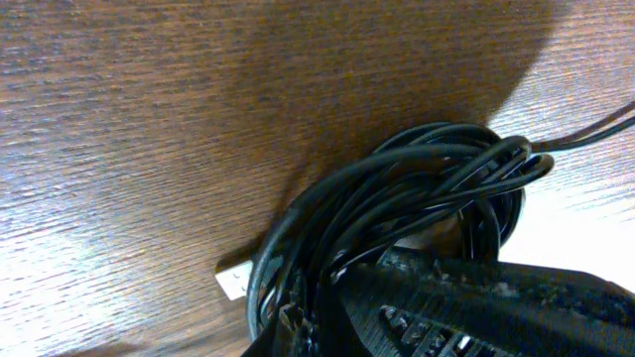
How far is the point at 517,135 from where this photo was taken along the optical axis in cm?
12.3

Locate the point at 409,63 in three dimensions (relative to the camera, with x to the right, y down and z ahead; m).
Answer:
(0.027, -0.034, 0.094)

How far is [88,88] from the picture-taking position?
0.070 meters

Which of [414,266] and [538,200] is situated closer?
[414,266]

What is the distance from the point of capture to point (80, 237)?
0.084 m

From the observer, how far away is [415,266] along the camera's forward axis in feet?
0.328

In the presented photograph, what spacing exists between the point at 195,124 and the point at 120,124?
1.7cm

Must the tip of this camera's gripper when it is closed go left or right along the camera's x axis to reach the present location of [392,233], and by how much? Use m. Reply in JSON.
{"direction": "right", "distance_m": 0.026}

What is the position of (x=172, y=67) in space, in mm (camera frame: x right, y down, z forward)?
(-34, -26, 74)

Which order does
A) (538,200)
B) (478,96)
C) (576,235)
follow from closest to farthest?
(478,96) < (538,200) < (576,235)

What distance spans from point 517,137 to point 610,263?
0.166 metres

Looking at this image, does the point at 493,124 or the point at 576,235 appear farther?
the point at 576,235

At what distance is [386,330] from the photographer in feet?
0.304

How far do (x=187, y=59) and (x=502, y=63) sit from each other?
0.098 metres

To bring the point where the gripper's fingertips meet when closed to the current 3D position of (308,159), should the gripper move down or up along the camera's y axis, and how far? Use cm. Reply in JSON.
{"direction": "up", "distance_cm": 4.0}

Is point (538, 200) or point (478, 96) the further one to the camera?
point (538, 200)

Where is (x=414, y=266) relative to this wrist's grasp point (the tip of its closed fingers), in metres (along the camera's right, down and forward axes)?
(0.031, -0.007, 0.005)

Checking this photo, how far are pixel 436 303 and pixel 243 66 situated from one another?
0.078m

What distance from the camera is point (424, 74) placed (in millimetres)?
98

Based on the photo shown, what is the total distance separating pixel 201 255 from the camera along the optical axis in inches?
3.90

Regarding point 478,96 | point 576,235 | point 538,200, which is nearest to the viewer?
point 478,96

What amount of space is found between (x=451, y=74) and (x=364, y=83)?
0.031m

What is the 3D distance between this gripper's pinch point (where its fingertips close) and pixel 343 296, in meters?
0.013

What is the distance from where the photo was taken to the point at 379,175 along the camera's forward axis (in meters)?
0.104

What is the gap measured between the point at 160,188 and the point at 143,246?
1.9 centimetres

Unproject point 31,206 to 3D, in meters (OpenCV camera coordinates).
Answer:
(-0.069, 0.007, 0.077)

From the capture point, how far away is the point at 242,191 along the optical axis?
94 millimetres
